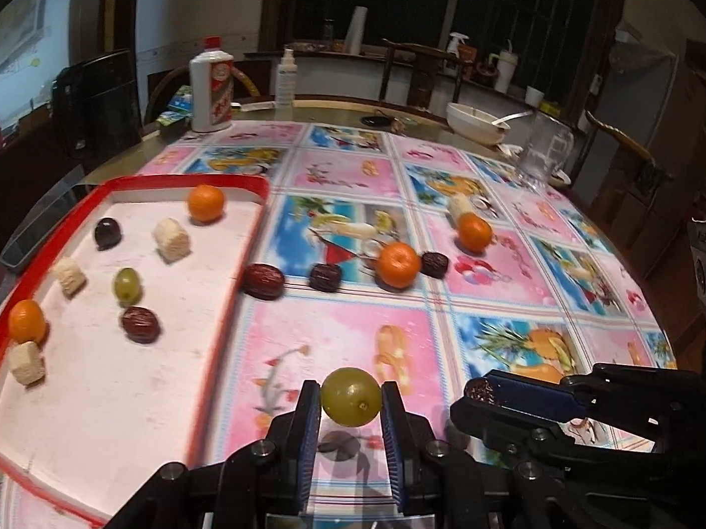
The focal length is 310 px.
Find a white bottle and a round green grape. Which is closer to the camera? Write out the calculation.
White bottle: at (210, 68), depth ≈ 34.8 cm
Round green grape: at (349, 392), depth ≈ 10.8 cm
Comparison: 10.8 < 34.8
Answer: round green grape
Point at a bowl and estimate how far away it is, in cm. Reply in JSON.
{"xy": [468, 122], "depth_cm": 63.2}
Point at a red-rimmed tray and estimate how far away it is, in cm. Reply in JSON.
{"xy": [116, 408], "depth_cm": 13.7}
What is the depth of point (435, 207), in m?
0.336
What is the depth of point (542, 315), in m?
0.247
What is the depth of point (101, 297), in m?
0.182
